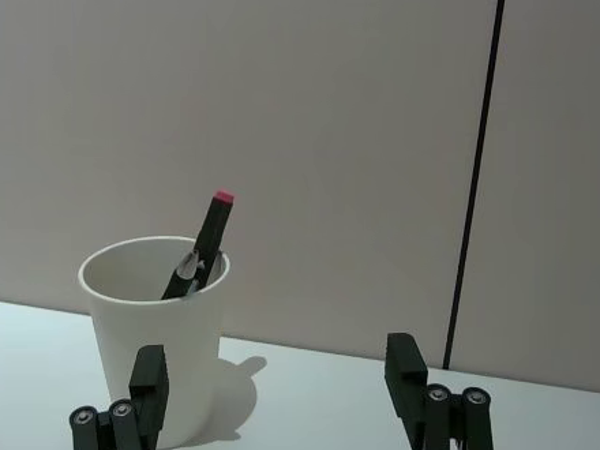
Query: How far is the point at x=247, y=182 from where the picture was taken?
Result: Roughly 39.5 centimeters
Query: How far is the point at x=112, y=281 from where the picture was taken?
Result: Roughly 33.8 centimeters
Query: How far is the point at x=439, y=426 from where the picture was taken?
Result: Roughly 14.2 centimeters
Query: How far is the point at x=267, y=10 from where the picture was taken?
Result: Roughly 34.7 centimeters
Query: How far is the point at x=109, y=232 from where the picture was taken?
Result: Roughly 43.3 centimeters
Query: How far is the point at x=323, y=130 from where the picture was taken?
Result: Roughly 37.1 centimeters
